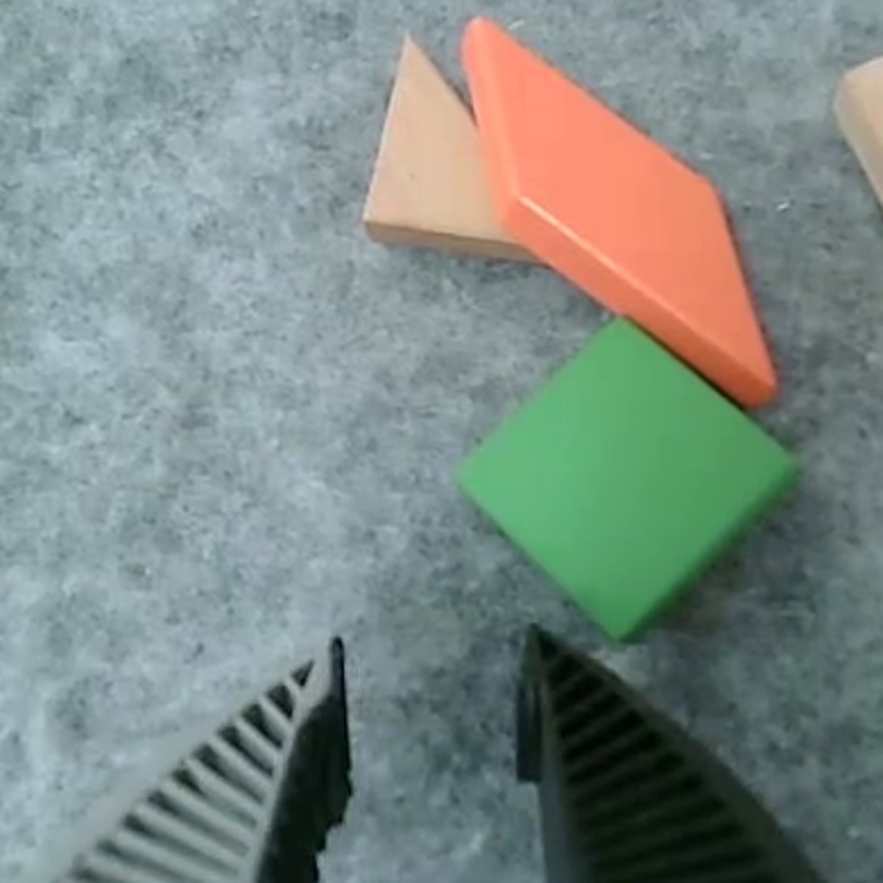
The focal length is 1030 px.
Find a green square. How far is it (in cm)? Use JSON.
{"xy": [630, 476], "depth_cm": 13.9}
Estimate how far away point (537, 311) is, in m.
0.159
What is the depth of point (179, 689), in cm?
15.4
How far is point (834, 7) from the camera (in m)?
0.159
